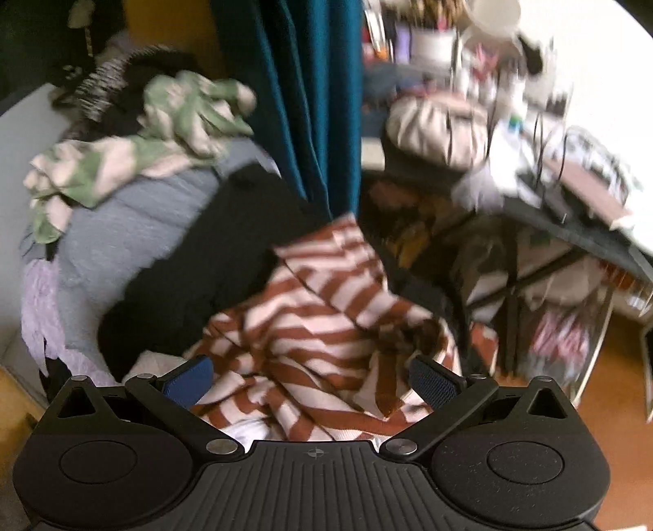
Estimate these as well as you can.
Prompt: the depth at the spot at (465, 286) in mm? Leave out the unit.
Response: 1005

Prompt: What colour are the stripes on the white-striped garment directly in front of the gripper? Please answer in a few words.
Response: Reddish brown

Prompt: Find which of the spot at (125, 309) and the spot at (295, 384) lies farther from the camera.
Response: spot at (125, 309)

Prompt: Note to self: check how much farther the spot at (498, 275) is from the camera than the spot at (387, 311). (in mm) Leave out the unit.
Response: 610

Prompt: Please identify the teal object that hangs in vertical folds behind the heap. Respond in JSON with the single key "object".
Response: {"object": "curtain"}

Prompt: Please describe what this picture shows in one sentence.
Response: A black two-fingered gripper is positioned before a heap of assorted clothing, with a hanging curtain and a cluttered dark table in the background.

